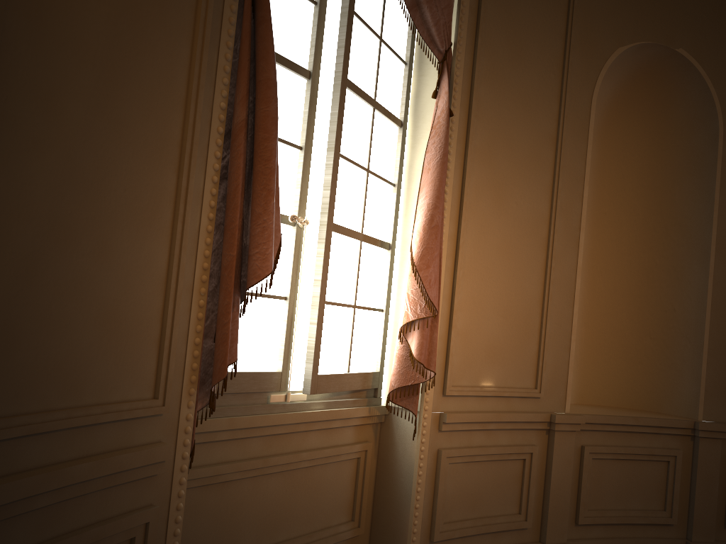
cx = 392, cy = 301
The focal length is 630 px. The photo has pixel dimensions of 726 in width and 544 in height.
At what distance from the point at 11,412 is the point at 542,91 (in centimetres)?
301

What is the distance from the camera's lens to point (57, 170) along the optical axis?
4.66 feet

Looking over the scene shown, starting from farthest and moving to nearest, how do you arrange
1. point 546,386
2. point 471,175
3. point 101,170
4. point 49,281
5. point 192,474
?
point 546,386
point 471,175
point 192,474
point 101,170
point 49,281

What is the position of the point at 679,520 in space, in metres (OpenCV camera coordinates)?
(1.74, 1.32, 3.80)

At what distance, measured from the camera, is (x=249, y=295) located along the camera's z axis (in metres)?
2.44

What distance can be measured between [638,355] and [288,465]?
258cm

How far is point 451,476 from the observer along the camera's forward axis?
314cm

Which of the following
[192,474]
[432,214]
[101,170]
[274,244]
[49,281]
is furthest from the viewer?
[432,214]

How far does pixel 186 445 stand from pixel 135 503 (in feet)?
0.72

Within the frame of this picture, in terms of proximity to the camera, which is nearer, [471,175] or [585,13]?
[471,175]

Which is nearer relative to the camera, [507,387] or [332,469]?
[332,469]

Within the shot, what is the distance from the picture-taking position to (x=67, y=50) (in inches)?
55.9

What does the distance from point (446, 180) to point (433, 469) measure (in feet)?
4.60

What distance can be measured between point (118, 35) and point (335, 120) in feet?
3.73

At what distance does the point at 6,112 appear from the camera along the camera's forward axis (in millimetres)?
1276

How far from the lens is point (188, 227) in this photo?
1.84m

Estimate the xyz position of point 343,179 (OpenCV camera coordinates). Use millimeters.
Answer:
(-210, -525, 2715)

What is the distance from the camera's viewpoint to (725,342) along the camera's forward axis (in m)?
3.87

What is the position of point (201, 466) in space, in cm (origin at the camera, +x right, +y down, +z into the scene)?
(-70, 61, 230)

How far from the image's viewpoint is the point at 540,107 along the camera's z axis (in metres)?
3.45

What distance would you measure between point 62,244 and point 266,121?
78 centimetres

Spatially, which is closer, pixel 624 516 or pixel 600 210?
pixel 624 516

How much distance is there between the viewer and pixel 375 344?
3086 millimetres
